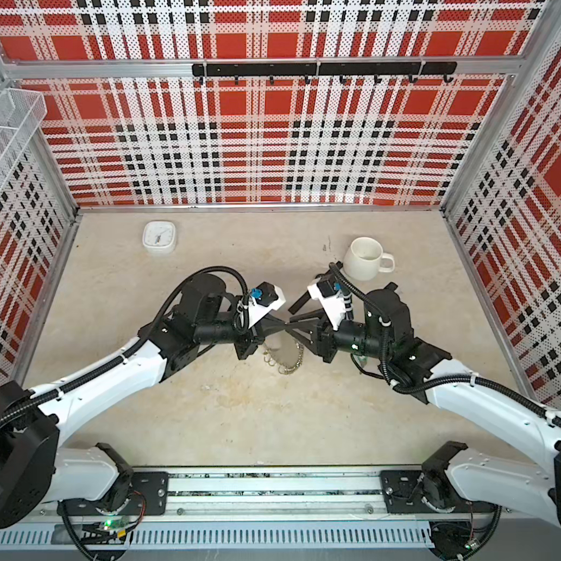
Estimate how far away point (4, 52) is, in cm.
90.2
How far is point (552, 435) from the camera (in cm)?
45.0
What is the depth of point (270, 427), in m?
0.844
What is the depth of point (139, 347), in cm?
57.1
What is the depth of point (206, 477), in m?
0.781
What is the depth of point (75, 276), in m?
1.097
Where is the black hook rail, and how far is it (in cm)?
(308, 70), 92.2 cm
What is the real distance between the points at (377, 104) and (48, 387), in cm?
96.5
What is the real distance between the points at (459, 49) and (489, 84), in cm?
13.8
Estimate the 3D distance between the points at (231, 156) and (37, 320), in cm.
69.3
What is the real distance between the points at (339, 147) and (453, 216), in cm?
45.6
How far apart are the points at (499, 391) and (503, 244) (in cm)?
64.2
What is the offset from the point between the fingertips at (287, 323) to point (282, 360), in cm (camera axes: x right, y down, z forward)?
0.2, 10.9, 12.8
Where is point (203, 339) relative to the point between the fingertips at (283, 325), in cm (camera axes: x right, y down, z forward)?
-14.4, 0.3, -9.7
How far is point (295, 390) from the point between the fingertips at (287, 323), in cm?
19.9
